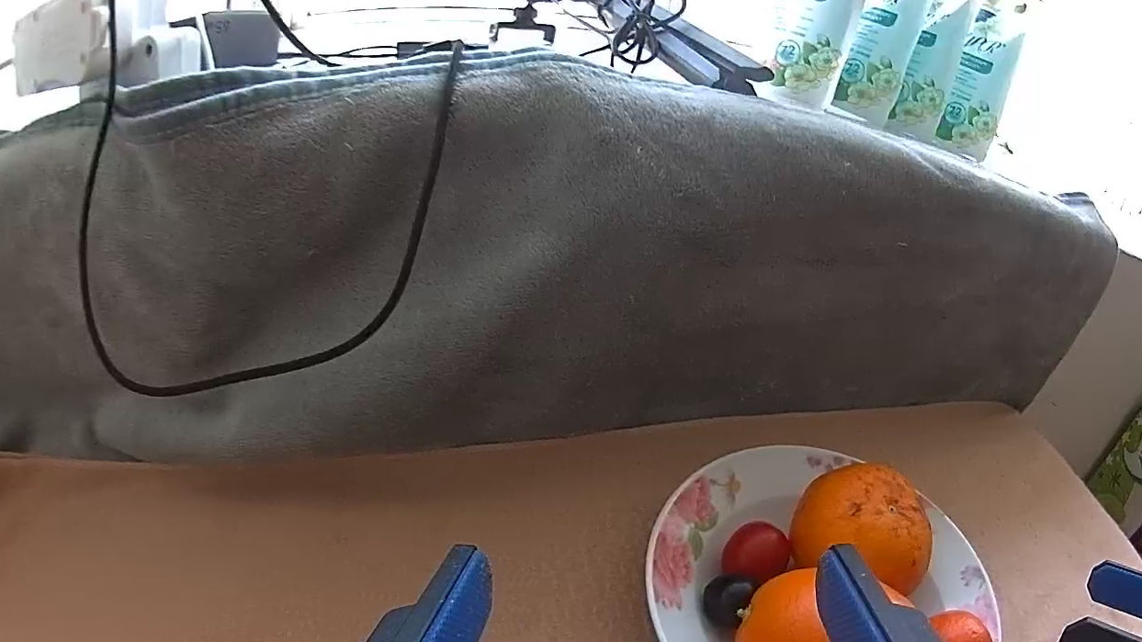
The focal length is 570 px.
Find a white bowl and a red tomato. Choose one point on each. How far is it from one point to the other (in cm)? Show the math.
White bowl: at (749, 484), depth ≈ 28.5 cm
Red tomato: at (759, 550), depth ≈ 24.3 cm
Gap across the image ≈ 2.4 cm
Depth gap = 28.5 - 24.3 = 4.2 cm
Distance = √(gap across the image² + depth gap²) = √(2.4² + 4.2²) = 4.8 cm
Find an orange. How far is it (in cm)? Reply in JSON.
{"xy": [861, 505], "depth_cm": 23.4}
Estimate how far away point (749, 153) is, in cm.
22.2
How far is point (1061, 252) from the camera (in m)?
0.320
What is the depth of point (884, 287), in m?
0.295
